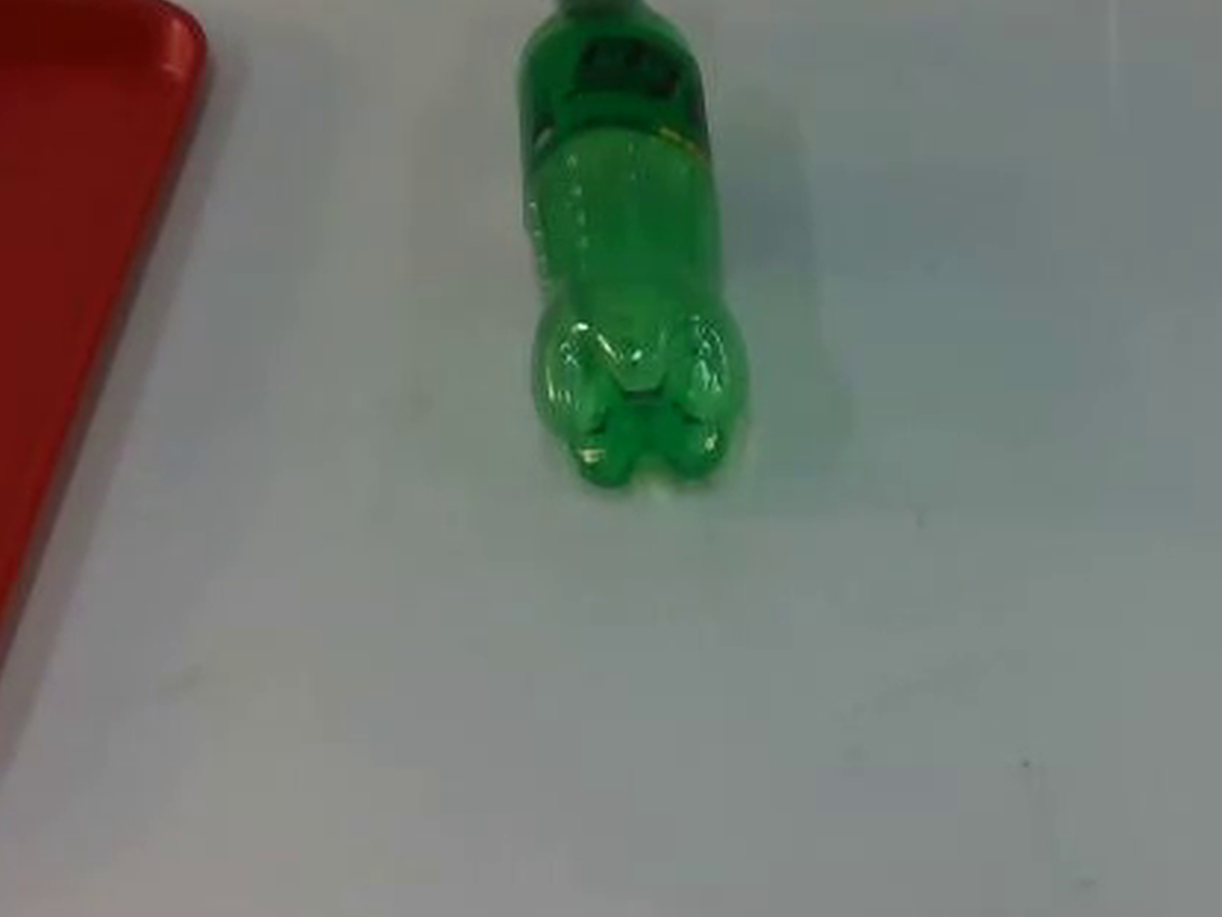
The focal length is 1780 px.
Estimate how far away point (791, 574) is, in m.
0.500
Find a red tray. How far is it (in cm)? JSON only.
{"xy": [36, 83], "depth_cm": 65.0}
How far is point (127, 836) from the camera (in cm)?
45.0
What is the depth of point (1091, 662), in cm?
47.8
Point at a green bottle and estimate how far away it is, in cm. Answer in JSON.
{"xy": [635, 339], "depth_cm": 49.6}
